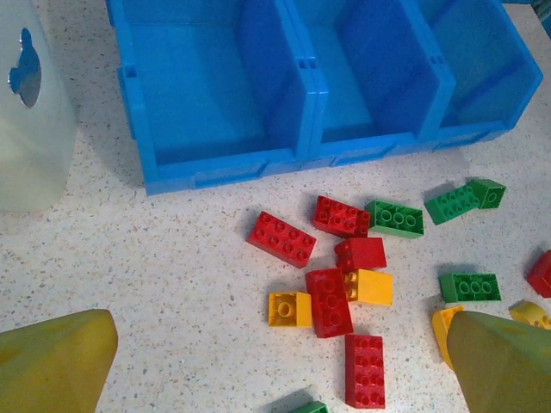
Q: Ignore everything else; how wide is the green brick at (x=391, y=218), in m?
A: ~0.04 m.
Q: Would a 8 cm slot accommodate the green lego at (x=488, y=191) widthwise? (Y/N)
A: Y.
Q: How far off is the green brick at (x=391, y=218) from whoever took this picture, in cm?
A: ~38 cm.
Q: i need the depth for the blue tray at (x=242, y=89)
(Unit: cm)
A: ~40 cm.
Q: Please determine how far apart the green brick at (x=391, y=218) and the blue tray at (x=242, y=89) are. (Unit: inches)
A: ~9 in.
